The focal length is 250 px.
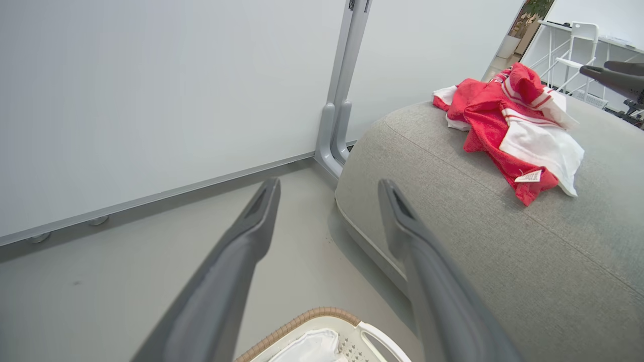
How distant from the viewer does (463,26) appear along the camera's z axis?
822 mm

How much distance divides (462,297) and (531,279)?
33.4 centimetres

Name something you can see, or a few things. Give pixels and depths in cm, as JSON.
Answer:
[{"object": "grey post", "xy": [336, 126], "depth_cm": 76.5}, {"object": "seat", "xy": [477, 225], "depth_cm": 33.3}]

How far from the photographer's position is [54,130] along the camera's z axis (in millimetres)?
360

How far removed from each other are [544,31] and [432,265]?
12.281 feet

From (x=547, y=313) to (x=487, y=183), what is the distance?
0.18 metres

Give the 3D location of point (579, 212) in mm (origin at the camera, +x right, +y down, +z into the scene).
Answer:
(327, 29, 295)

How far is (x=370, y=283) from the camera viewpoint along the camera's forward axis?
1.843ft

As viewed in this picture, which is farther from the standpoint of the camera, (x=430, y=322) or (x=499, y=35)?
(x=499, y=35)

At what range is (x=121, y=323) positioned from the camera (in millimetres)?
402

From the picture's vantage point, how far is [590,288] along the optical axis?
0.857ft

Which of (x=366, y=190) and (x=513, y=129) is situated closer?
(x=513, y=129)

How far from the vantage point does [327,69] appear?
61.9 centimetres

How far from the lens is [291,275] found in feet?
1.76

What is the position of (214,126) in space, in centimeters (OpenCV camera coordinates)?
(-23.5, -13.9, 52.8)

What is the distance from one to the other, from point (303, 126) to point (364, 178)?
0.992ft

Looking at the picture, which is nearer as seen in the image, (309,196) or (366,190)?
(366,190)

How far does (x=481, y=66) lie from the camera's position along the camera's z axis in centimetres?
108.3
